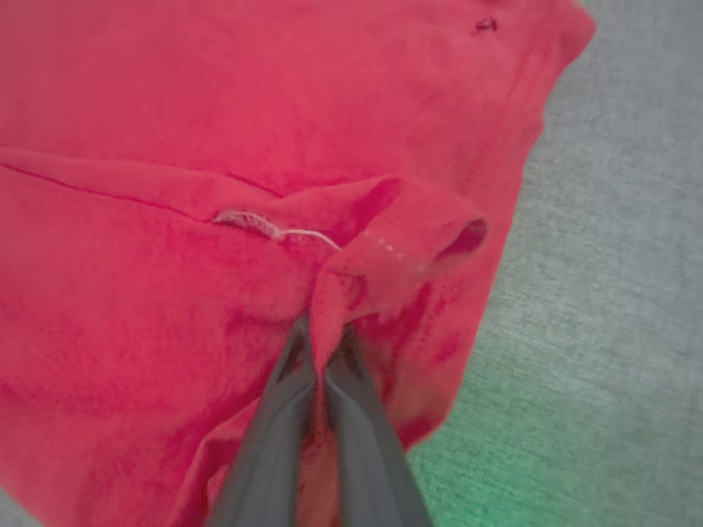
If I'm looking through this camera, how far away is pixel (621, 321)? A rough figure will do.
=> about 11 cm
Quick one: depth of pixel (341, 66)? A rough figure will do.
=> about 13 cm
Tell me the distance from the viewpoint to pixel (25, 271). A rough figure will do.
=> about 11 cm
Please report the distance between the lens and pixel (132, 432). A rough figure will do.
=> about 10 cm
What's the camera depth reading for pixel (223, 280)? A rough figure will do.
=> about 11 cm
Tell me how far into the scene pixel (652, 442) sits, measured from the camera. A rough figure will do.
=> about 11 cm
